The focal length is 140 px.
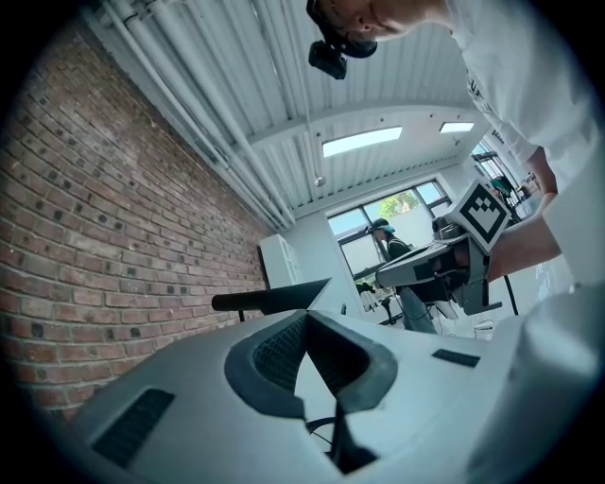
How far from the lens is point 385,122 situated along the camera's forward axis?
1.674 meters

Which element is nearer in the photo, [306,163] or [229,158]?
[229,158]

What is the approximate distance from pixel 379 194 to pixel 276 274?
305.6 centimetres

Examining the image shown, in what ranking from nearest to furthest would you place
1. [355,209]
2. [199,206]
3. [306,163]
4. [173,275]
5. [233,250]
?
[173,275]
[199,206]
[233,250]
[306,163]
[355,209]

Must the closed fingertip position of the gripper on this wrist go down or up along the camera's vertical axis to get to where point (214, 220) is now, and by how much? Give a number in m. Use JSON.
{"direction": "up", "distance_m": 0.219}

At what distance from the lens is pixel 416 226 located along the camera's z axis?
296.4cm

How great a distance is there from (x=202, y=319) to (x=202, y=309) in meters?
0.055

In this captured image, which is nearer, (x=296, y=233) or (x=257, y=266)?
(x=257, y=266)

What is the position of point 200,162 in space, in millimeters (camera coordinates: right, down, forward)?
(-971, -739, 1068)

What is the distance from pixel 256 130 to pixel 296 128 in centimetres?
49.0

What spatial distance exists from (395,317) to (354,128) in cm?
331.1

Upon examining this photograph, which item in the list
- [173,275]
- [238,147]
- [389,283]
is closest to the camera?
[389,283]

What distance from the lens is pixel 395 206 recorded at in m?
3.203

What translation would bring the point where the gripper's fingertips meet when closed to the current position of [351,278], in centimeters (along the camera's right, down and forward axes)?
(93.5, 71.0, 263.2)

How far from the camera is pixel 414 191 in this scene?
10.596 ft

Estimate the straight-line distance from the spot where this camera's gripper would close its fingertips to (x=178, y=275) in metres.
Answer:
0.831

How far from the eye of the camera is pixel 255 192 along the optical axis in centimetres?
188.0

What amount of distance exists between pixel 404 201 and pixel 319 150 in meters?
2.666

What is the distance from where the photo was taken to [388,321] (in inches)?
89.91

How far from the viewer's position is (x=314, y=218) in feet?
10.640

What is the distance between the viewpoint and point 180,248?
659 millimetres

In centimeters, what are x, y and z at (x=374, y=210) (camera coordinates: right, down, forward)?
(174.1, -74.9, 327.7)

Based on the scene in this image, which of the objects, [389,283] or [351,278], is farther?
[351,278]

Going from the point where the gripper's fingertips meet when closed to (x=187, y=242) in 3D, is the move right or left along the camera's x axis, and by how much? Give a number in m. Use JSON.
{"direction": "left", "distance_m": 0.717}

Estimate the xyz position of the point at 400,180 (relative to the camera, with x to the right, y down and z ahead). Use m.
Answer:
(2.393, -1.512, 3.012)

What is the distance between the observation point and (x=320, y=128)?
5.335 feet

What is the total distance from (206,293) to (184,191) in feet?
2.333
